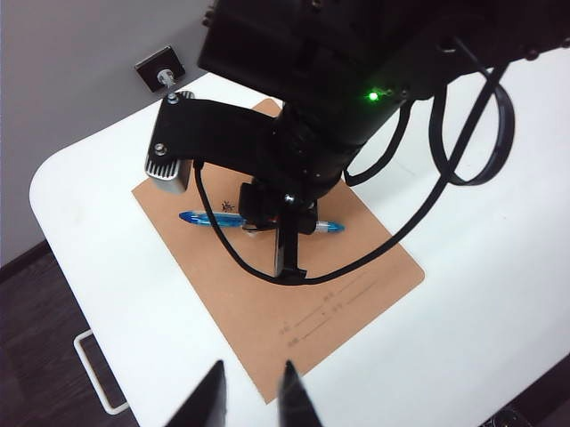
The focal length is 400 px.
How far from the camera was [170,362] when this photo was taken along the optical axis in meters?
0.37

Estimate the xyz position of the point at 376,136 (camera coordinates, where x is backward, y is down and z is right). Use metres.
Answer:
(-0.424, -0.082, 0.088)

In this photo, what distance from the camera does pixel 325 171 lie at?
25.6 centimetres

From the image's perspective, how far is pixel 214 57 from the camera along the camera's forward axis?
6.96 inches

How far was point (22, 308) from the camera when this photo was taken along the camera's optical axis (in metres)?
1.16

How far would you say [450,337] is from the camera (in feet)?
1.15

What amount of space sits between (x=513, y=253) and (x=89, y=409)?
3.623 ft

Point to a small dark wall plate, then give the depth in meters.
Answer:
(161, 67), 0.879 meters

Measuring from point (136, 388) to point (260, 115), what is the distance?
271 millimetres

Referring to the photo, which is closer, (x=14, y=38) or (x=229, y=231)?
(x=229, y=231)

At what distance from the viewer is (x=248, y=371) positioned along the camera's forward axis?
0.36 m

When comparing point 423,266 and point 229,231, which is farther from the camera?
point 229,231

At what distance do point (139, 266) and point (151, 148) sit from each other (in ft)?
0.62

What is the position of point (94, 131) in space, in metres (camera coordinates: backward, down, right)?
(-0.932, -0.192, -0.453)

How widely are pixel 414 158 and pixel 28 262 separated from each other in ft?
3.97

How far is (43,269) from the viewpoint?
3.912 feet

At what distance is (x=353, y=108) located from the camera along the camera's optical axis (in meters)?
0.20

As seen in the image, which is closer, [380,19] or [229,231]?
[380,19]
